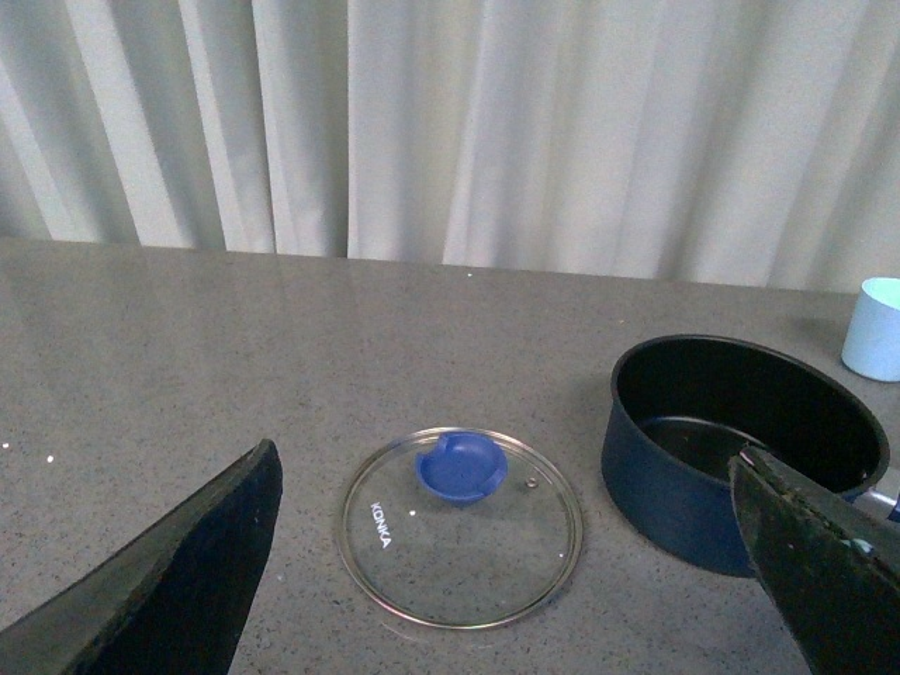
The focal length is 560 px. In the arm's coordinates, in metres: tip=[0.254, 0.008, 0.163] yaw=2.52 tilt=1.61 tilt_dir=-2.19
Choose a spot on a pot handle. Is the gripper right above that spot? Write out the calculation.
Pot handle: pixel (879, 499)
Spot straight below the gripper: below the image
Gap right in the image ≈ 0.252 m
Gap up in the image ≈ 0.168 m
Image right, in the arm's axes = (cos(yaw), sin(yaw)) = (cos(2.52), sin(2.52)) = (-0.813, 0.582)
Image up, in the arm's axes = (-sin(yaw), cos(yaw)) = (-0.582, -0.813)
Move = gap right * image right + gap up * image up = 0.252 * (-0.813, 0.582) + 0.168 * (-0.582, -0.813) = (-0.303, 0.010) m
Target = tip + move = (0.254, 0.008) + (-0.303, 0.010) = (-0.049, 0.018) m
Distance to move = sqrt((-0.303)^2 + 0.010^2) = 0.303 m
Lined up (within 0.02 m)? 0.303 >= 0.02, so no
